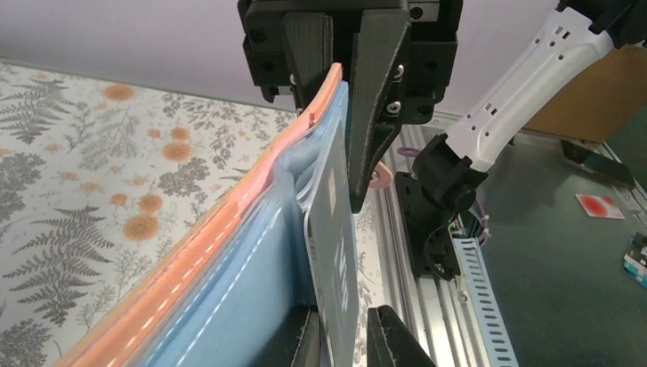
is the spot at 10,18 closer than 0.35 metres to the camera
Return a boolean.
false

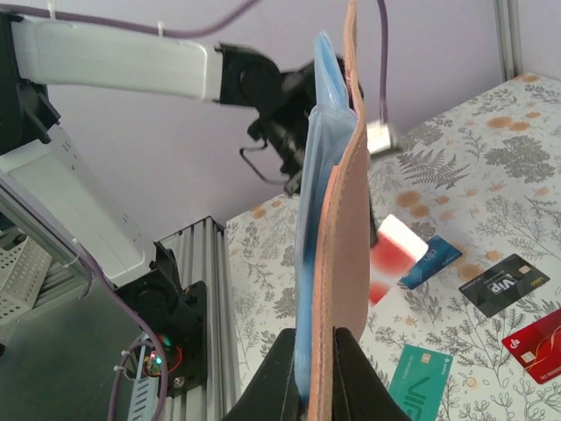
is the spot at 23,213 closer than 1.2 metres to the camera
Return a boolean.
true

